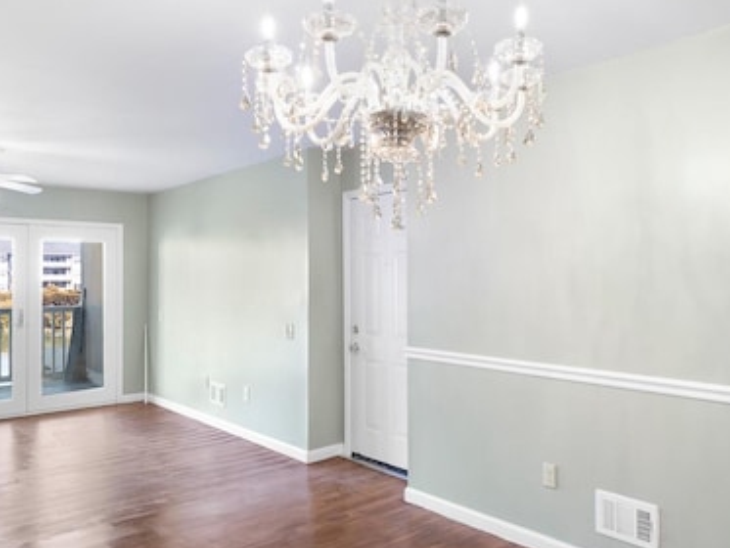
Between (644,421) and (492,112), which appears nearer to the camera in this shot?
(492,112)

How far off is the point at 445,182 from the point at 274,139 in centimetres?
154

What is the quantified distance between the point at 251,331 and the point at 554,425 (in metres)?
3.23

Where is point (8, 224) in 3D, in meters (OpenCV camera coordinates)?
(-3.69, -0.52, 6.77)

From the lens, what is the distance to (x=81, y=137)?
462 centimetres

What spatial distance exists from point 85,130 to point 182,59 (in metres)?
1.76

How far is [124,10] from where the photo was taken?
2473 mm

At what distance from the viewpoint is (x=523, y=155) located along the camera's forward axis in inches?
127

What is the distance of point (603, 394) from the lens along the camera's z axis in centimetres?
289

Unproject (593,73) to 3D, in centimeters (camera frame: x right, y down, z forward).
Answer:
(113, -98, 292)

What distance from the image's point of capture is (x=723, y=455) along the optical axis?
8.11ft

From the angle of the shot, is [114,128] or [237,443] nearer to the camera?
[114,128]

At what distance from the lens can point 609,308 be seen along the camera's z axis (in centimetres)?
286

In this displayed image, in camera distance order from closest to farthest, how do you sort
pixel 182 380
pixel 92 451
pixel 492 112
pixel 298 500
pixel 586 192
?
pixel 492 112
pixel 586 192
pixel 298 500
pixel 92 451
pixel 182 380

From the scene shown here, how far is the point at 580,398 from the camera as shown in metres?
2.99

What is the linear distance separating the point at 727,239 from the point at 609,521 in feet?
4.68

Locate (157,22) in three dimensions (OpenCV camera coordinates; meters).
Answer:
(-0.83, -1.02, 2.57)

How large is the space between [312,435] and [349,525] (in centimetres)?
135

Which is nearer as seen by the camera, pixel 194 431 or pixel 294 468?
pixel 294 468

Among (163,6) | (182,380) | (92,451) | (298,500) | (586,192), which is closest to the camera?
(163,6)

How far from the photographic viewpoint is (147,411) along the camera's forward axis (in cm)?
693

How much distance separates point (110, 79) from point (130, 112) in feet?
2.12

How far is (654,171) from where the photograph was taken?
2682 millimetres
